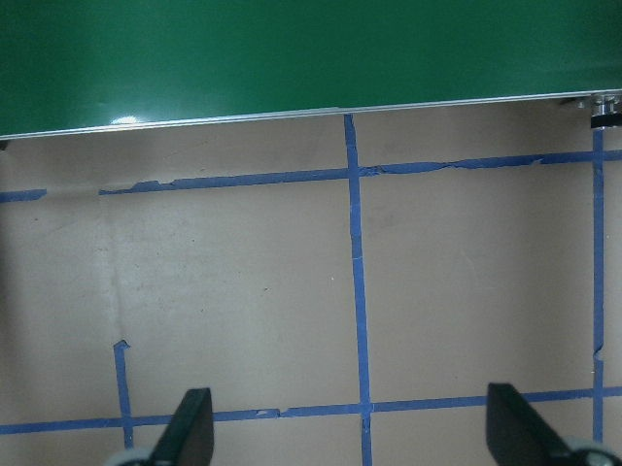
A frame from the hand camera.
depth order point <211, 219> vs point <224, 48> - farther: Point <211, 219>.
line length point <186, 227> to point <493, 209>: 30.7 cm.
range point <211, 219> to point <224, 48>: 16.4 cm.
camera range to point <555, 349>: 46.1 cm.
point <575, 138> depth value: 44.0 cm.
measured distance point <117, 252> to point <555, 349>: 45.7 cm.
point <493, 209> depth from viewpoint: 44.7 cm.
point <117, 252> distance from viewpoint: 45.3 cm.
